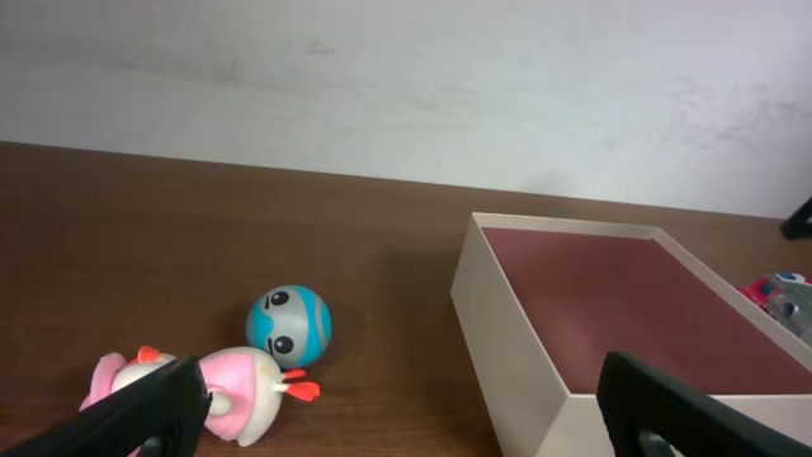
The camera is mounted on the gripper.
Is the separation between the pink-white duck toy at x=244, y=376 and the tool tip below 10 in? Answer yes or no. yes
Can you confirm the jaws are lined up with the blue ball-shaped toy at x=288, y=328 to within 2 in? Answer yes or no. no
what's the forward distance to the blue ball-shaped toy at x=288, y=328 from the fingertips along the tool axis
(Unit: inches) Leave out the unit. 5.6
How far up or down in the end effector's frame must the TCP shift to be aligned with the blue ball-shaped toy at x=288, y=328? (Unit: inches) down 4.1
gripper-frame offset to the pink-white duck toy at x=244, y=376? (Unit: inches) left 3.6, down 4.2, forward 4.0
